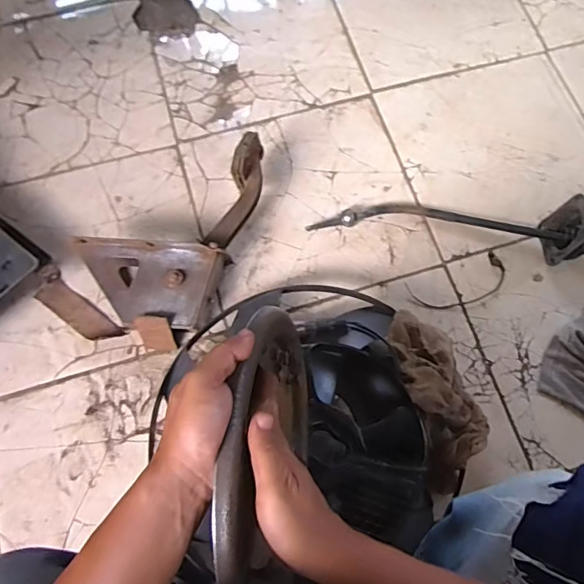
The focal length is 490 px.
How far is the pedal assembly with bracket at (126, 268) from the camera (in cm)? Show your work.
Edges: (35, 298), (262, 158)
Physical span ≈ 46.4 cm
Span in the image = √((262 − 35)² + (298 − 158)²) = 267 px
Depth = focal length × physical span / span in the image = 490 × 46.4 / 267 = 85.2 cm
